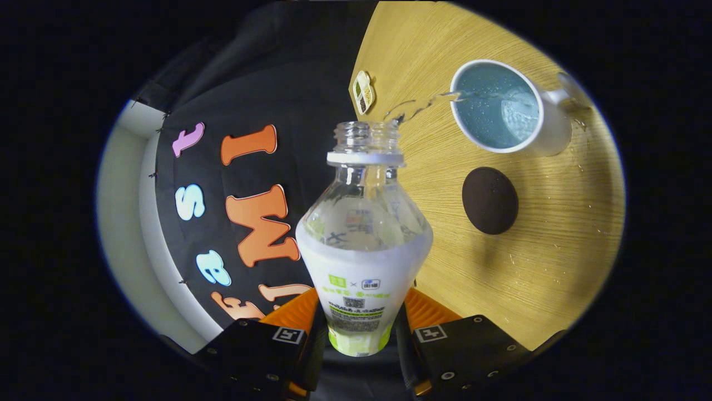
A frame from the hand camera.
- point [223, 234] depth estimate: 661 millimetres.
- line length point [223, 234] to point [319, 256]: 866 millimetres.
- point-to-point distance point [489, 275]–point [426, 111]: 367 millimetres.
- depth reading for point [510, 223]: 194 millimetres.
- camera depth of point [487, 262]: 245 millimetres.
